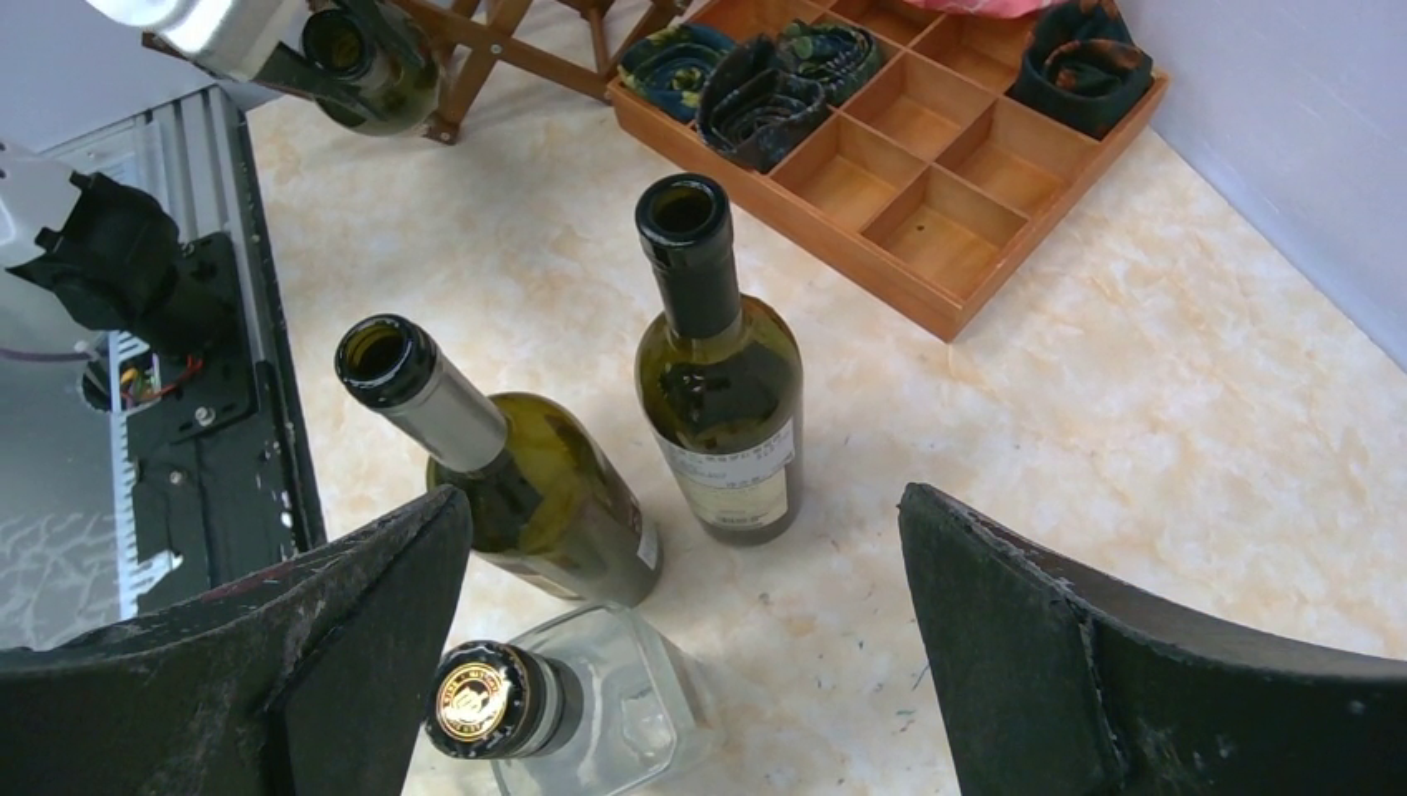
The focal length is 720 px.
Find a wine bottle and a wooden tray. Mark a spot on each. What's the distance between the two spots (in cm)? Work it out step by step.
Wine bottle: pixel (720, 355), depth ≈ 28.1 cm
Wooden tray: pixel (929, 183), depth ≈ 52.9 cm
Offset across the image ≈ 21.6 cm
Depth offset = 52.9 - 28.1 = 24.8 cm
Straight-line distance = √(offset across the image² + depth offset²) = √(21.6² + 24.8²) = 32.9 cm
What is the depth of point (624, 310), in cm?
55.6
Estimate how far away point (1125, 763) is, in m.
0.072
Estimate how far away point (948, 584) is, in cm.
12.1
